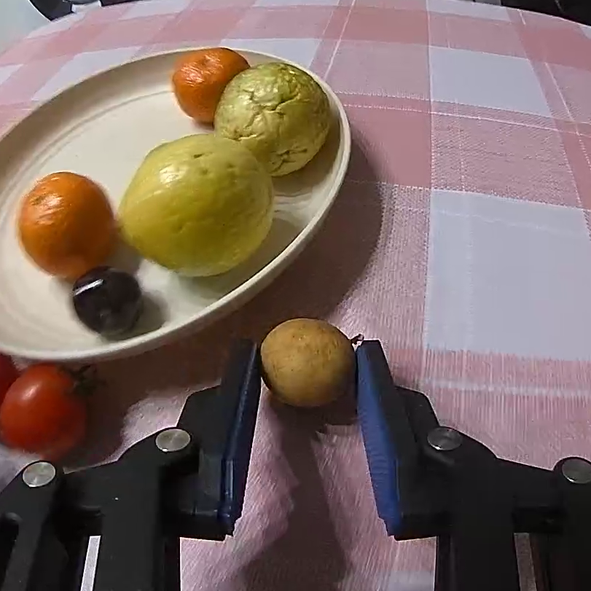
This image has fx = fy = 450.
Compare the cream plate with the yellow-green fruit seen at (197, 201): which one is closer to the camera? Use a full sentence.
Comparing the cream plate with the yellow-green fruit seen at (197, 201), the nearer to the camera is the yellow-green fruit.
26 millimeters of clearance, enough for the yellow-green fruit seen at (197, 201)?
no
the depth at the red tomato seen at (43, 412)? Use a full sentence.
Looking through the camera, the red tomato seen at (43, 412) is about 109 millimeters away.
